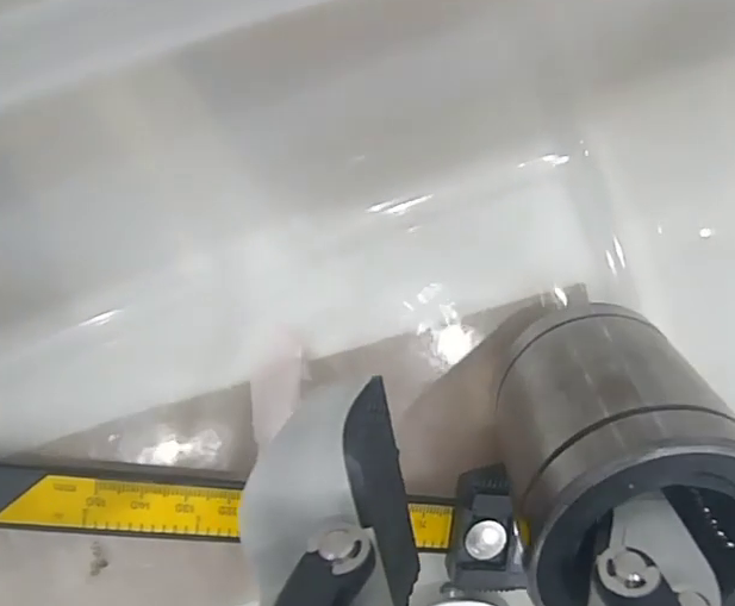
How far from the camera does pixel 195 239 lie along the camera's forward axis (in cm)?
15.5

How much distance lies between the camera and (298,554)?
0.11 metres

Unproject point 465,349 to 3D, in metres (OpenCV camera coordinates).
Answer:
(0.027, 0.013, 0.161)

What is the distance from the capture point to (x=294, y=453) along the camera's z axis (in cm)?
11.4

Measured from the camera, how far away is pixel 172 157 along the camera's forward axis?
0.16 m

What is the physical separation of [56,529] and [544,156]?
0.16m

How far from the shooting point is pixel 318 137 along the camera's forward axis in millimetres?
159

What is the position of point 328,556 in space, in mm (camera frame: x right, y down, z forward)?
(-7, 43, 94)

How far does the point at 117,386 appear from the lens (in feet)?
0.51

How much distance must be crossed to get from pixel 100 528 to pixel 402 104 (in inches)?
5.14

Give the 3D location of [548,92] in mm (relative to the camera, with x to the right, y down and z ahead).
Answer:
(49, -57, 162)

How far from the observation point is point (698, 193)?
0.17 meters

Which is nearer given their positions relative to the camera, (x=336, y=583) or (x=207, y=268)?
(x=336, y=583)

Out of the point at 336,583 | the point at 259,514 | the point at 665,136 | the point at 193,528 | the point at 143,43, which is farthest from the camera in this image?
the point at 665,136

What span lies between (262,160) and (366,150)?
2.6 cm

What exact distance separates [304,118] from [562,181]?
0.07m

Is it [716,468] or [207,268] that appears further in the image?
[207,268]

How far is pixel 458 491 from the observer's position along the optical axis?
0.498ft

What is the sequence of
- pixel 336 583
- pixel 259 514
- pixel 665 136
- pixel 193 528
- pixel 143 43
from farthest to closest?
pixel 665 136 → pixel 193 528 → pixel 259 514 → pixel 336 583 → pixel 143 43

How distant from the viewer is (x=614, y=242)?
16.6 centimetres

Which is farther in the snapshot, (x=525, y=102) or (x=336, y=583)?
(x=525, y=102)

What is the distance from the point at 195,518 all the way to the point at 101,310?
5.6cm
